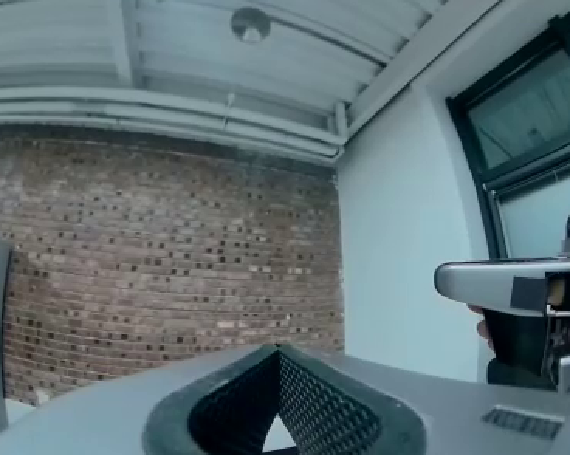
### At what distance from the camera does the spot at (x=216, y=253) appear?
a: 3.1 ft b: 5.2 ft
b

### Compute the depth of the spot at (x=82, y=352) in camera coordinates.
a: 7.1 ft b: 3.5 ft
b

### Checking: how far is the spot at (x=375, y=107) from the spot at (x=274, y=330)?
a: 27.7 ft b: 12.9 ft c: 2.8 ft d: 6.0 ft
d

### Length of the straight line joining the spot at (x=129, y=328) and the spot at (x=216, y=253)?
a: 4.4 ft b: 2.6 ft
b

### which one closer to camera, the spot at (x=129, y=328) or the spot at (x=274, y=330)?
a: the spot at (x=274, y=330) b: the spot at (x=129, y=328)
b

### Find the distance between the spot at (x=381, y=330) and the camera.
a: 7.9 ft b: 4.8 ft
b

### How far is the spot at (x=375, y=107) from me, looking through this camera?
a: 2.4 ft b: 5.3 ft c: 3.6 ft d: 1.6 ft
b

